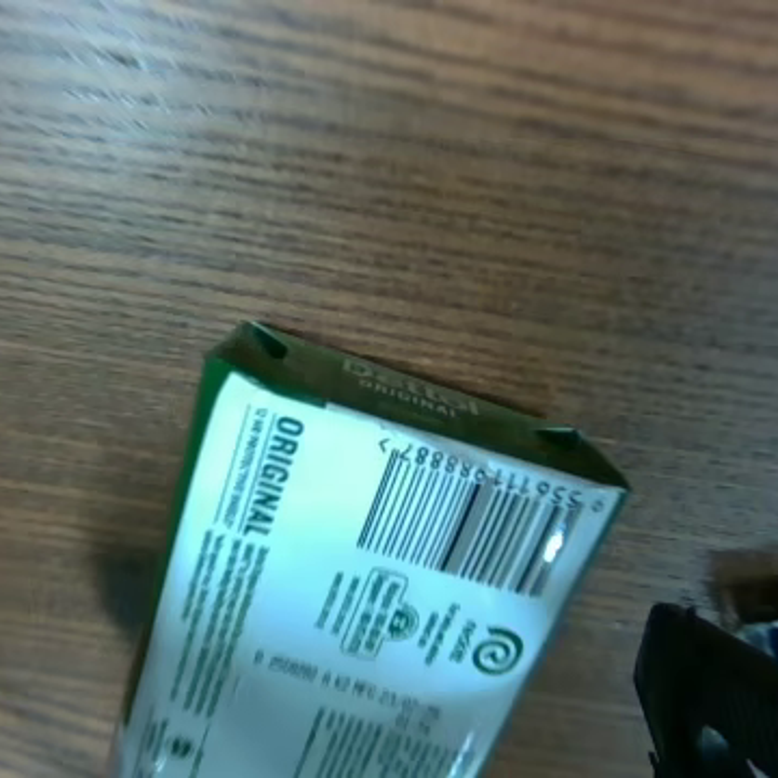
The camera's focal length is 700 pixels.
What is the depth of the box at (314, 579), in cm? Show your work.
Actual span ≈ 5.3 cm
Edges: (170, 545), (550, 635)
Span in pixels = √((550 - 170)² + (635 - 545)²) = 391 px
Depth = focal length · actual span / span in pixels = 700 · 5.3 / 391 = 9.5 cm
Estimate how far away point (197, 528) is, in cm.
9.3
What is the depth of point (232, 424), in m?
0.088
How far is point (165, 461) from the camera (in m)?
0.120
